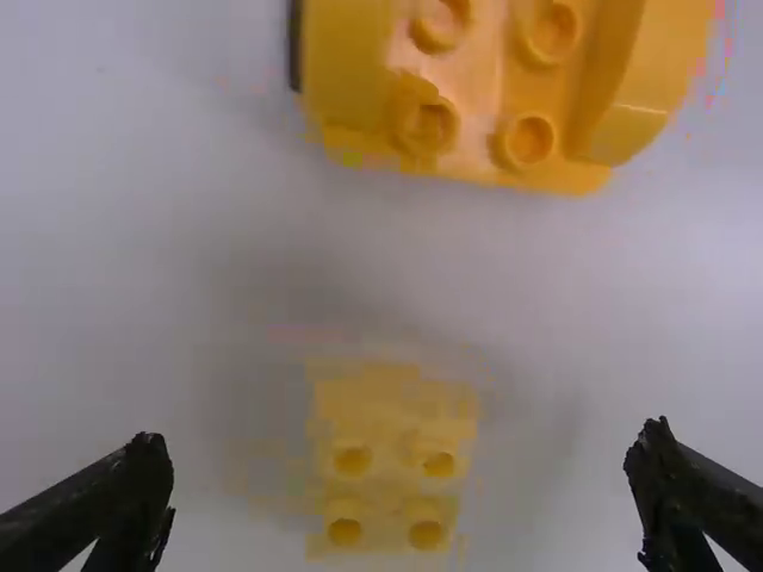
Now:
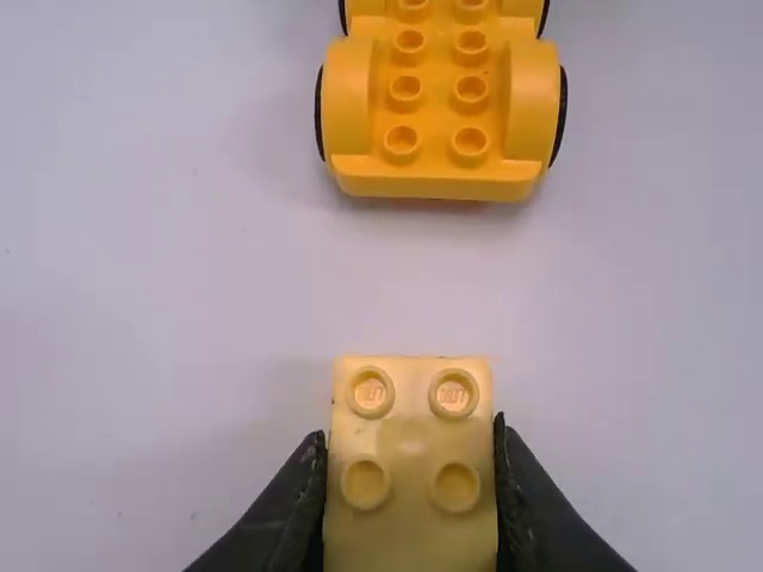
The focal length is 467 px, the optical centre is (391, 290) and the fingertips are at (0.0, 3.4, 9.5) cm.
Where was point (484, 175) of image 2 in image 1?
[533, 180]
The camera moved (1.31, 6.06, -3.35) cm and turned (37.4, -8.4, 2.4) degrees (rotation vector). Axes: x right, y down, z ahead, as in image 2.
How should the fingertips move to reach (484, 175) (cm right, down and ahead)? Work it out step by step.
Same point in image 1: (533, 180)
Lens distortion: small
Without the rotation = (533, 180) rotated by (-37.4, 8.4, -2.4) degrees = (628, 494)
Shift in y = 494 − 175 = 319 px
Pixels from centre = 494 − 290 = 204 px
Depth = (focal length × move down − pixels from centre × move ahead) / shift = (467 × 6.06 − 204 × (-3.35)) / 319 = (2830.02 − (-683.4)) / 319 = 3513.42 / 319 = 11.0 cm
Right of the camera = (x − centre x) × depth / focal length = (484 − 391) × 11.0 / 467 = 2.2 cm
Down from the camera = (y − centre y) × depth / focal length = (175 − 290) × 11.0 / 467 = -2.7 cm
From the fingertips = (right, down, depth) − fingertips = (2.2, -2.7, 11.0) − (0.0, 3.4, 9.5) = (2.2, -6.1, 1.5) cm
Would the fingertips close on that exact spot? no
